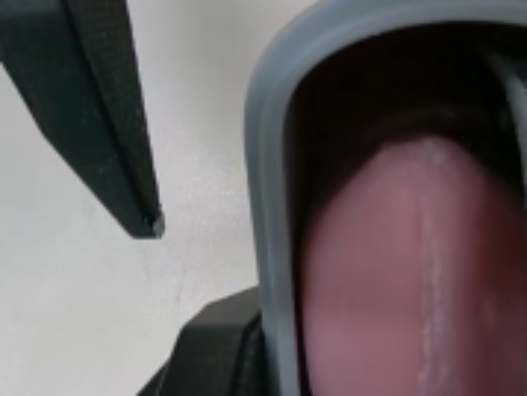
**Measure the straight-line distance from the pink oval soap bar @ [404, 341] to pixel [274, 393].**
19 mm

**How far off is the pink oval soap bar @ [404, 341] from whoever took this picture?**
58 mm

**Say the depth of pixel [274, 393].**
71 mm

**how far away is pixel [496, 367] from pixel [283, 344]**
22 mm

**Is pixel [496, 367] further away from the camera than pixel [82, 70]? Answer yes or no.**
no

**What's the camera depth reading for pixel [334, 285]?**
64 mm

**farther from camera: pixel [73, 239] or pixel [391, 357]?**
pixel [73, 239]

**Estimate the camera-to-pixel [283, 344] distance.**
69 mm

